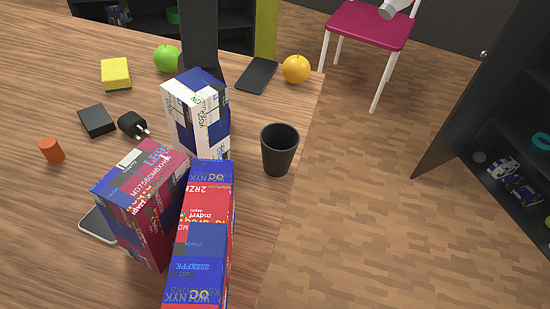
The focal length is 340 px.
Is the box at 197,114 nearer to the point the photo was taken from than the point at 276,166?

yep

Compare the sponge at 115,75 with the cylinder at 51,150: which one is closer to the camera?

The nearer one is the cylinder.

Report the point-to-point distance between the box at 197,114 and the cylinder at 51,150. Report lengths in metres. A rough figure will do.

I get 0.32 metres.

